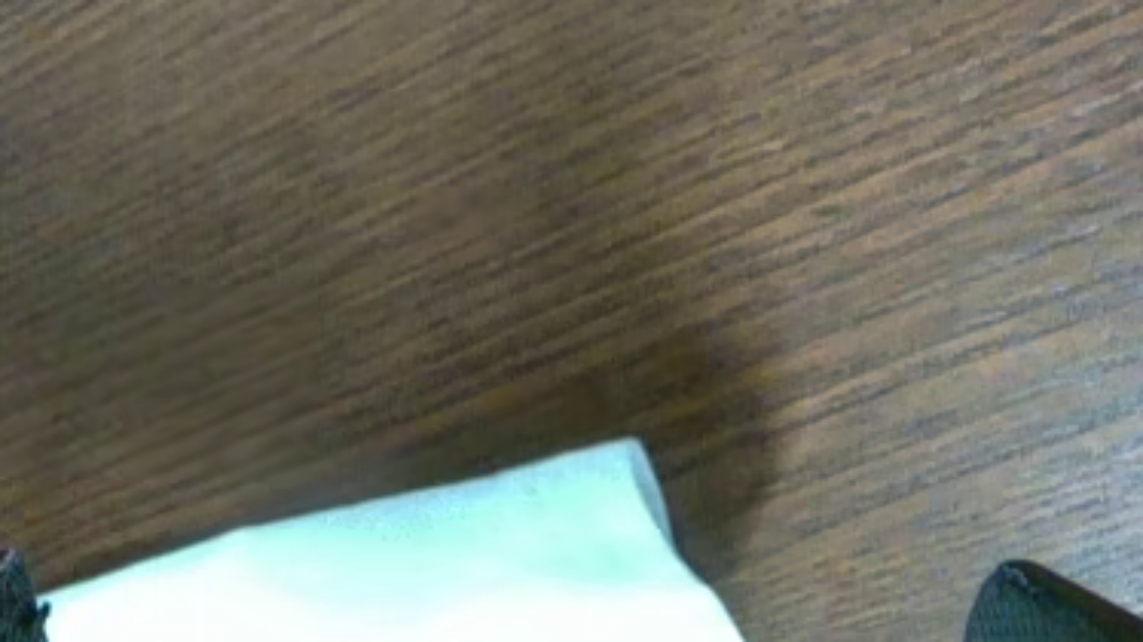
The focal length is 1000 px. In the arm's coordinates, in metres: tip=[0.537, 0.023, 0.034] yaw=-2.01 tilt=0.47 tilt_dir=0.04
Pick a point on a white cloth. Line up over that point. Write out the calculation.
White cloth: pixel (463, 640)
Going straight down, the gripper lands at: (574, 497)
Error right in the picture: about -0.016 m
Error up in the picture: about -0.022 m
Picture right, in the arm's axes = (cos(yaw), sin(yaw)) = (cos(-2.01), sin(-2.01)) = (-0.425, -0.905)
Picture up, in the arm's axes = (-sin(yaw), cos(yaw)) = (0.905, -0.425)
Move = error right * picture right + error up * picture up = -0.016 * (-0.425, -0.905) + (-0.022) * (0.905, -0.425) = (-0.013, 0.024) m
Target = tip + move = (0.537, 0.023) + (-0.013, 0.024) = (0.524, 0.047) m
Length of the move = sqrt((-0.013)^2 + 0.024^2) = 0.027 m
Lined up before the move (within 0.02 m)? 0.027 >= 0.02, so no
